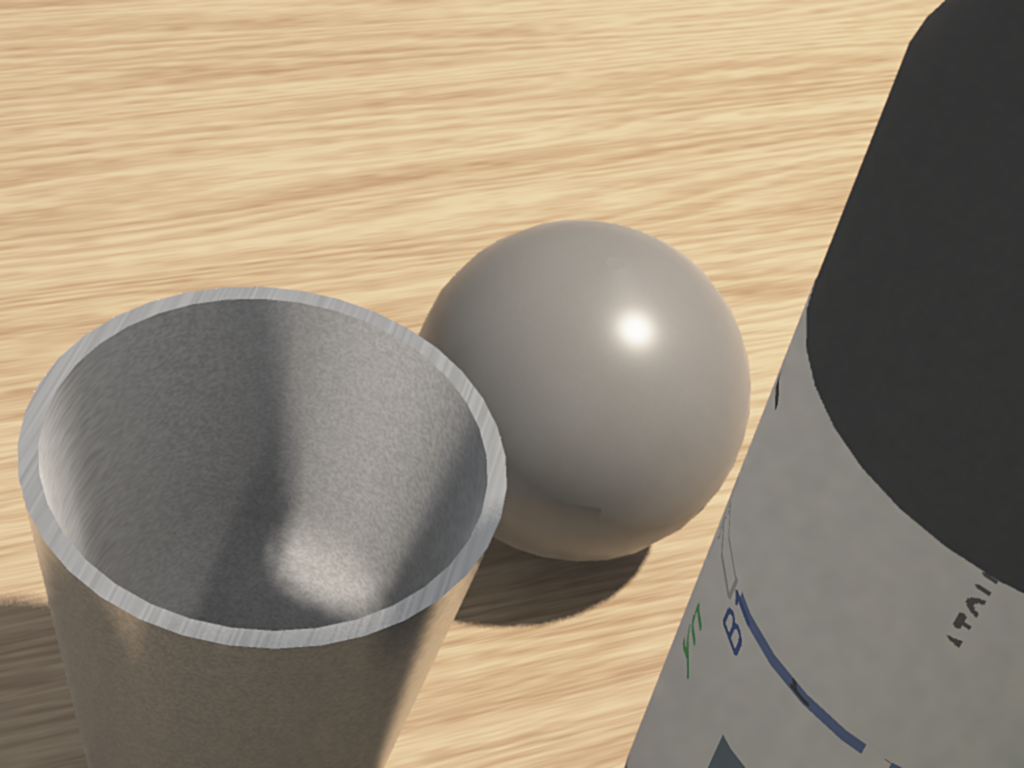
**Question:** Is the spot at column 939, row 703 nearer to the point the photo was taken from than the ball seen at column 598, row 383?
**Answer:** yes

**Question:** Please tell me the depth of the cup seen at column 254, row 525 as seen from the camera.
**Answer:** I'd say 321 millimeters.

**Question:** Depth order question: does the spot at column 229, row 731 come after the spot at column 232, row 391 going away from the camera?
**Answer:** no

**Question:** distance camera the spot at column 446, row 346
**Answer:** Looks like 344 millimeters.

